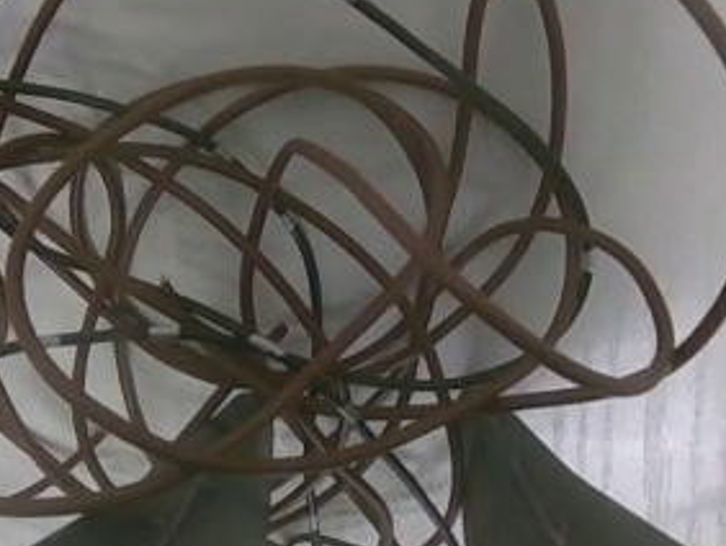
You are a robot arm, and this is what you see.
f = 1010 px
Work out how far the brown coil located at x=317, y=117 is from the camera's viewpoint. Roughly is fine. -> roughly 136 mm
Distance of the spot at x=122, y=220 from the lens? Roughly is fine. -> roughly 147 mm
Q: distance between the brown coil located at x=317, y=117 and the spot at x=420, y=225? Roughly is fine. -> roughly 21 mm
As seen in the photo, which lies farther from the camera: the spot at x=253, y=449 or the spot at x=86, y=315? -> the spot at x=86, y=315
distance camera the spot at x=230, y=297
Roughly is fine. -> roughly 152 mm
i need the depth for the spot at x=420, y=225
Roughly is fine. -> roughly 141 mm
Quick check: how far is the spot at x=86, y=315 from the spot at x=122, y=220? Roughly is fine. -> roughly 19 mm
